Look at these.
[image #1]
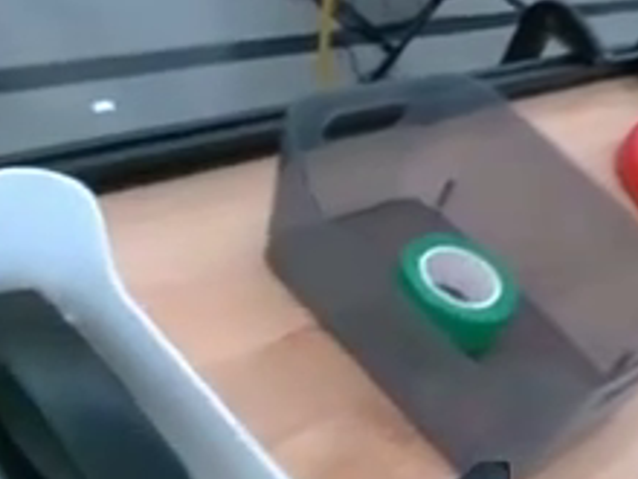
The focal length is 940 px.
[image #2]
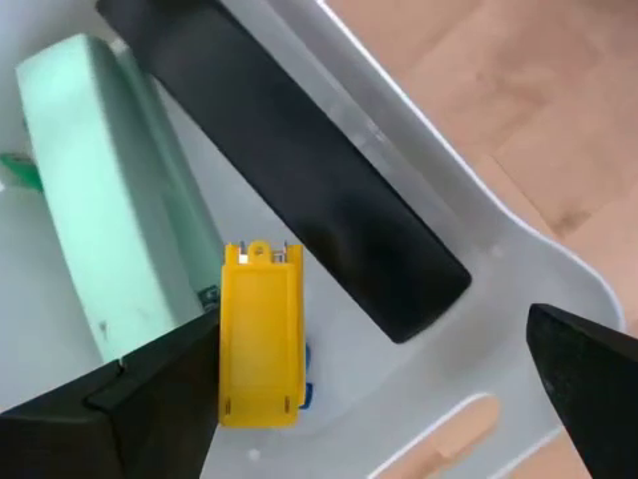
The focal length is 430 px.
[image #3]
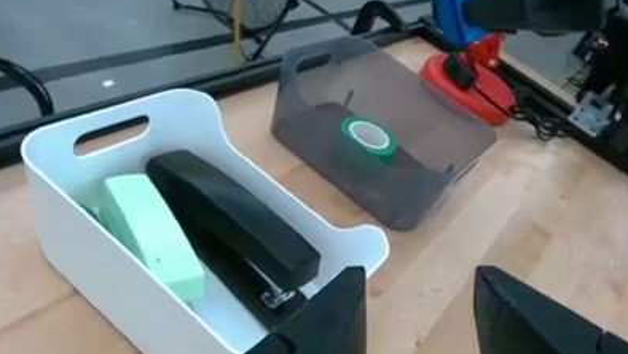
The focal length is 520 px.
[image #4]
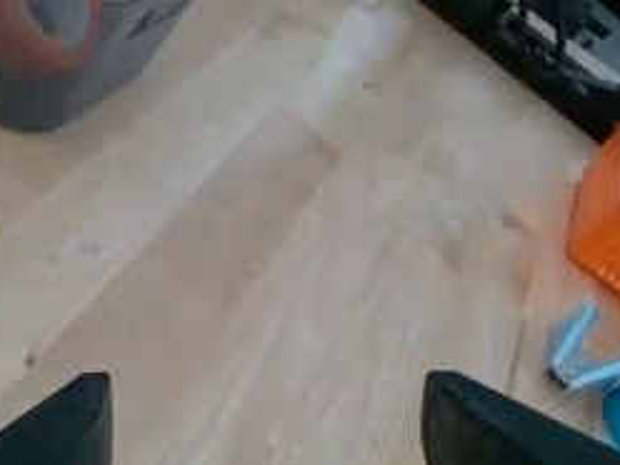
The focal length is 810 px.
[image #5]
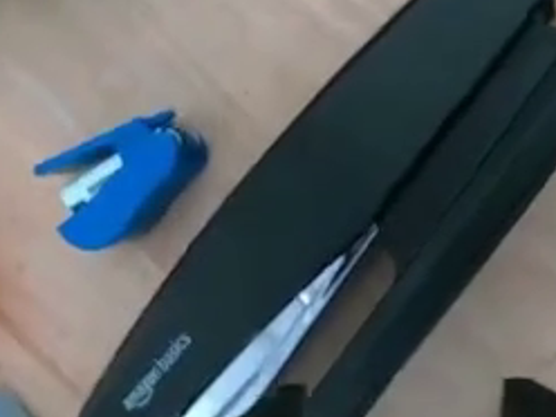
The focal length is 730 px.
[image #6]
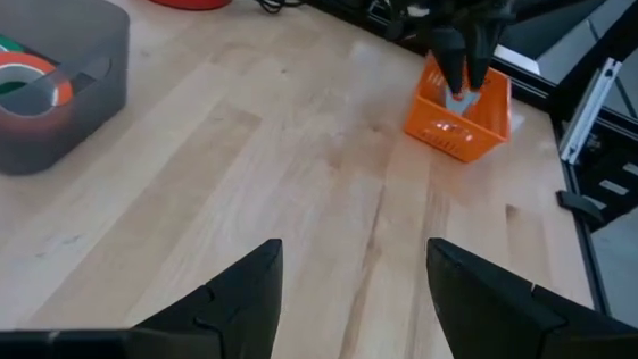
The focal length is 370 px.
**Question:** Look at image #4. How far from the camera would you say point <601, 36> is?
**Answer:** Approximately 94.2cm.

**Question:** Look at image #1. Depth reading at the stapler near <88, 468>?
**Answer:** Maybe 30.5cm.

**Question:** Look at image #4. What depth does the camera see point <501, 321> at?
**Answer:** Close to 47.0cm.

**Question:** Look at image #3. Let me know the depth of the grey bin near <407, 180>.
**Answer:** Its depth is about 43.9cm.

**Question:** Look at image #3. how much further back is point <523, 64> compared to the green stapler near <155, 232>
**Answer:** Around 58.0cm deeper.

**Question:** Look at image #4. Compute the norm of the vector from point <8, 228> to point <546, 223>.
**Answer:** The distance is about 38.3cm.

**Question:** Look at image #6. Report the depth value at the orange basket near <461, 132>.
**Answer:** It's roughly 40.5cm from the lens.

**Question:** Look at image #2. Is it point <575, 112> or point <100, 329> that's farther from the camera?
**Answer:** Point <575, 112> is the more distant one.

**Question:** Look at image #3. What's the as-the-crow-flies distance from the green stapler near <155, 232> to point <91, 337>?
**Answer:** approx 7.3cm

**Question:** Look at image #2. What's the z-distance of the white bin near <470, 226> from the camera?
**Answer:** It's 17.4cm away.

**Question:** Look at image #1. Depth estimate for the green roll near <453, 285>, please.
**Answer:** 46.9cm, roughly.

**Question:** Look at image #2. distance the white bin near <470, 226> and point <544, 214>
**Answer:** Around 3.0cm.

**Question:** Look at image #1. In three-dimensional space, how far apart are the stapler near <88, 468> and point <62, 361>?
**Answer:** 5.0cm

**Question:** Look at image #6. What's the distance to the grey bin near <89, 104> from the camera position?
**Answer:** Its depth is about 28.5cm.

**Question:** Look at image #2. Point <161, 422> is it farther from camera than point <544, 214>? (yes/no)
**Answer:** No.

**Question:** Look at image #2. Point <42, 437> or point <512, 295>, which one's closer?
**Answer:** I'd say point <42, 437>.

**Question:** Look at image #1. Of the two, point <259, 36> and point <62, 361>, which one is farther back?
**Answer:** point <259, 36>

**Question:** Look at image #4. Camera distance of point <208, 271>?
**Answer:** The camera is 36.1cm from point <208, 271>.

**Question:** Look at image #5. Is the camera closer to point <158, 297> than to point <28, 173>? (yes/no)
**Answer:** Yes.

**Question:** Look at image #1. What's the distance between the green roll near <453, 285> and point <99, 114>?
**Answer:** I get 158.5cm.

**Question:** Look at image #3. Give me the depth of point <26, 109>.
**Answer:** That's 165.9cm.

